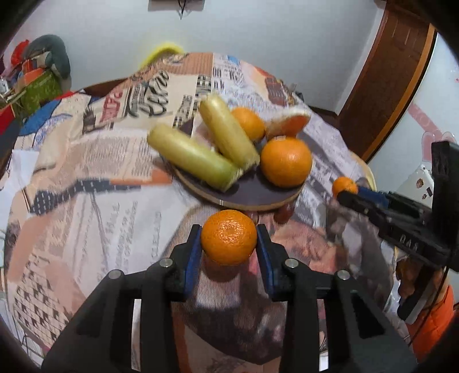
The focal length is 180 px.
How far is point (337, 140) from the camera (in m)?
0.381
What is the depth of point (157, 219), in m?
0.164
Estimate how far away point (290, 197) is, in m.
0.202
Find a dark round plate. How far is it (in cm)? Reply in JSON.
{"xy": [252, 198], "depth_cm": 20.4}
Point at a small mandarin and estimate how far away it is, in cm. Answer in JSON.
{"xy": [229, 237], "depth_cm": 10.1}
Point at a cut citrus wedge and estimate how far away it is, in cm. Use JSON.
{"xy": [290, 122], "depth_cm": 19.3}
